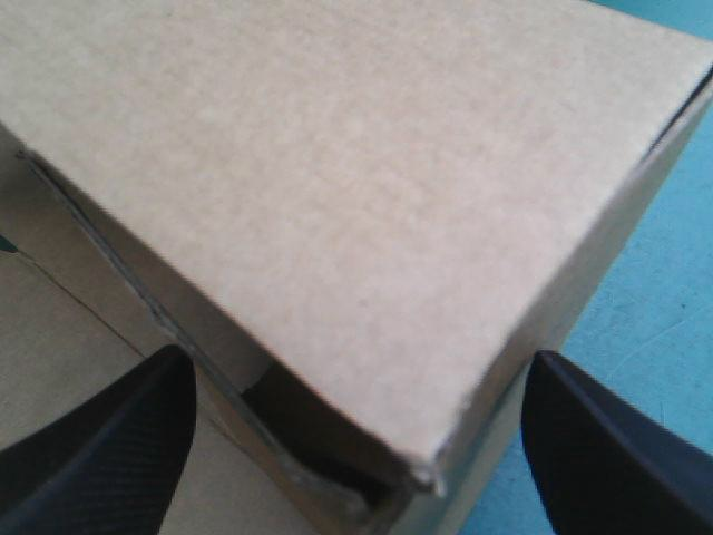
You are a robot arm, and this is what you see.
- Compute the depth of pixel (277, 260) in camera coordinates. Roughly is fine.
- 4 in.
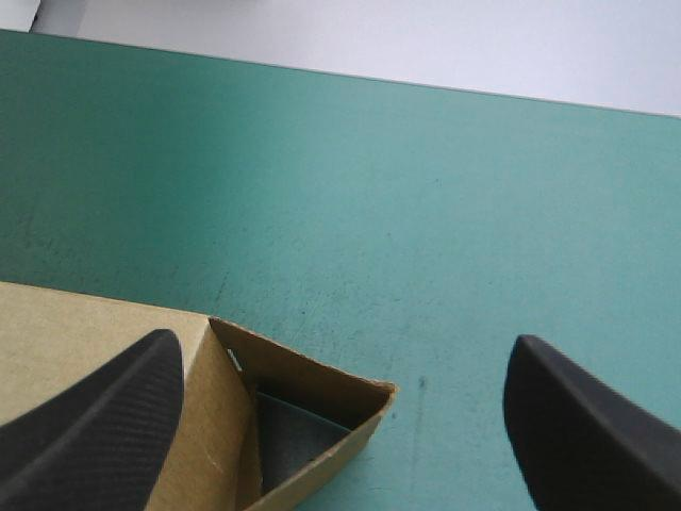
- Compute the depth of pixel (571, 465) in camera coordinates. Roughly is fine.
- 4 in.
